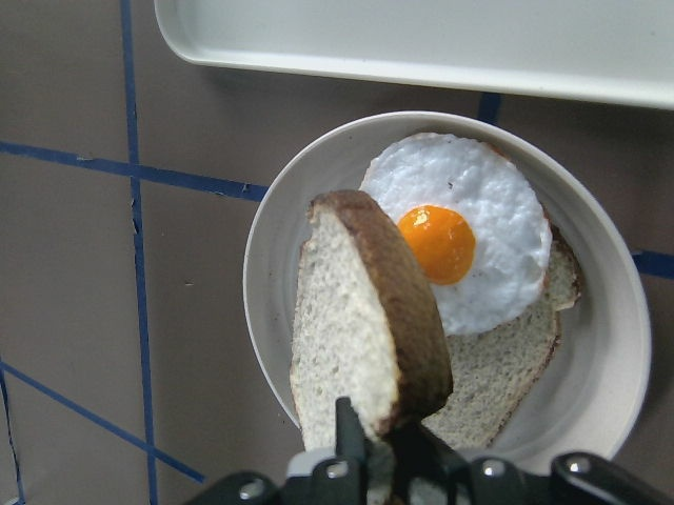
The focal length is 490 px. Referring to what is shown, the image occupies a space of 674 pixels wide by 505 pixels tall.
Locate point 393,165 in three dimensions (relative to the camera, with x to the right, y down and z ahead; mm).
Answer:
(25, -40, 223)

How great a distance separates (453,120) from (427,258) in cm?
5.9

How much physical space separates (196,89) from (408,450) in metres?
0.254

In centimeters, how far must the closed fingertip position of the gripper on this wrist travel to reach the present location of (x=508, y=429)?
11.5

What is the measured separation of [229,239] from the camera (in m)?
0.315

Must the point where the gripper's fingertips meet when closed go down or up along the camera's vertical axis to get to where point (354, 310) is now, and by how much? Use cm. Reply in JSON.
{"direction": "up", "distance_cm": 4.1}

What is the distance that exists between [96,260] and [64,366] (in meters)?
0.130

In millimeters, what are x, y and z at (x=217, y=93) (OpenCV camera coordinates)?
(-72, -97, 293)

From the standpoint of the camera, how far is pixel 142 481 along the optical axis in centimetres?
42.9

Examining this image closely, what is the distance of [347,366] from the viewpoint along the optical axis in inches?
5.75

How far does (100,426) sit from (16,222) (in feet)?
0.655

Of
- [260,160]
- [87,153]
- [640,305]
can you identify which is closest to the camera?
[640,305]

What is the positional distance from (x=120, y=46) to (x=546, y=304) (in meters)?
0.307

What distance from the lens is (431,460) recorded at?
11.6cm

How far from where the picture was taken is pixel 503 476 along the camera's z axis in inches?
4.25

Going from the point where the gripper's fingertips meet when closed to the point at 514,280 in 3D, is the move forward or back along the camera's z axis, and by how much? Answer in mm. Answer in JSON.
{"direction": "forward", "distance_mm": 45}

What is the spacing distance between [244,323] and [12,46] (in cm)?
29.6

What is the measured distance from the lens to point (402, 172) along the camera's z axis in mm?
221

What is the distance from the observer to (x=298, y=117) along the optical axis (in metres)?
0.270

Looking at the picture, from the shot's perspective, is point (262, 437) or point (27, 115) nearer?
point (262, 437)

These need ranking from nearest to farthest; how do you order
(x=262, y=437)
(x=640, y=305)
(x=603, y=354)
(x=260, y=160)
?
1. (x=640, y=305)
2. (x=603, y=354)
3. (x=260, y=160)
4. (x=262, y=437)

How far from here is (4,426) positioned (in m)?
0.541

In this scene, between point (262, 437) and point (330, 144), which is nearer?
point (330, 144)

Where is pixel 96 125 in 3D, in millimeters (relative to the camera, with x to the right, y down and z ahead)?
(-176, -93, 355)

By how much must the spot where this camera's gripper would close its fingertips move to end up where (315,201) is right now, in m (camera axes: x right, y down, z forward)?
(-0.020, -0.076, 0.005)

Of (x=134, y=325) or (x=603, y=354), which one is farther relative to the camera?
(x=134, y=325)

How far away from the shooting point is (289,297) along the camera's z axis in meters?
0.285
